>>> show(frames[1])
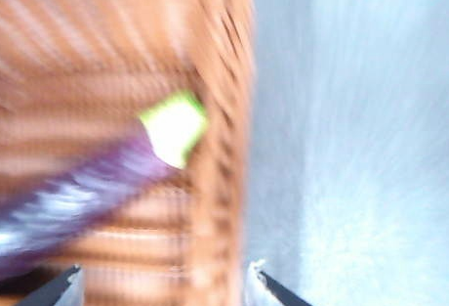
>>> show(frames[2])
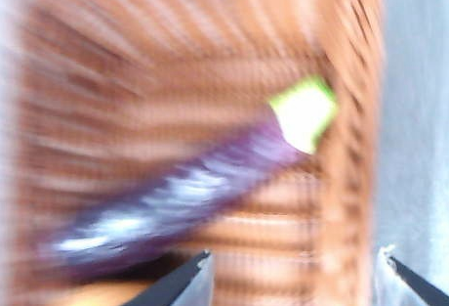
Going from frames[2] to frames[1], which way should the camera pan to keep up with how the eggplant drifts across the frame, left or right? left
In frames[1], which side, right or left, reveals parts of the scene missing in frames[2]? right
